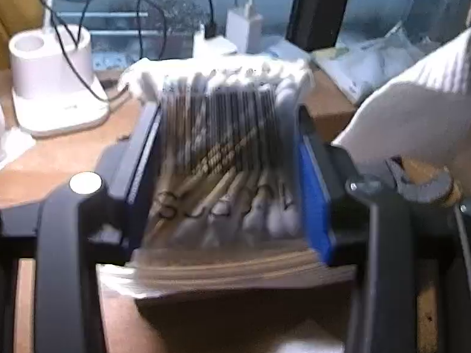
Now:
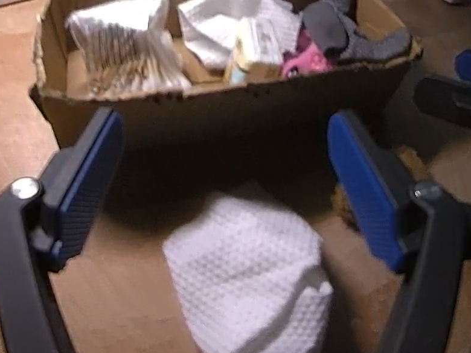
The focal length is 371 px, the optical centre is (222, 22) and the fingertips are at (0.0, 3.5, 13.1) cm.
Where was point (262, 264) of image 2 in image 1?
out of view
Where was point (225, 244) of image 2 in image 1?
out of view
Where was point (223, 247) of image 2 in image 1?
out of view
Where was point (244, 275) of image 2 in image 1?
out of view
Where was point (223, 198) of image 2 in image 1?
[287, 342]
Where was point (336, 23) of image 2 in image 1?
[384, 169]
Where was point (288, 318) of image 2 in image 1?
out of view
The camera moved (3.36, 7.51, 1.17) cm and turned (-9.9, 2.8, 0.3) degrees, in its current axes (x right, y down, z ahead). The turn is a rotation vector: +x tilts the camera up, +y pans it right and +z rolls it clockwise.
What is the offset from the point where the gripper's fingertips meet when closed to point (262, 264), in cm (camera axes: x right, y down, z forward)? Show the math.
In image 1: out of view, so can't triangulate
Estimated depth: about 15.0 cm
Right of the camera: about 1.9 cm
Down from the camera: about 11.7 cm
Offset = (right, down, depth) - fingertips = (1.9, 11.7, 15.0) - (0.0, 3.5, 13.1) = (1.9, 8.2, 1.9) cm
Is that point where the fingertips would close? no
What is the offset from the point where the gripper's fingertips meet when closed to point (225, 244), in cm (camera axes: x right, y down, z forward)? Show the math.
In image 1: out of view, so can't triangulate
Estimated depth: about 16.5 cm
Right of the camera: about 0.2 cm
Down from the camera: about 11.3 cm
Offset = (right, down, depth) - fingertips = (0.2, 11.3, 16.5) - (0.0, 3.5, 13.1) = (0.2, 7.8, 3.4) cm
Is that point where the fingertips would close? no
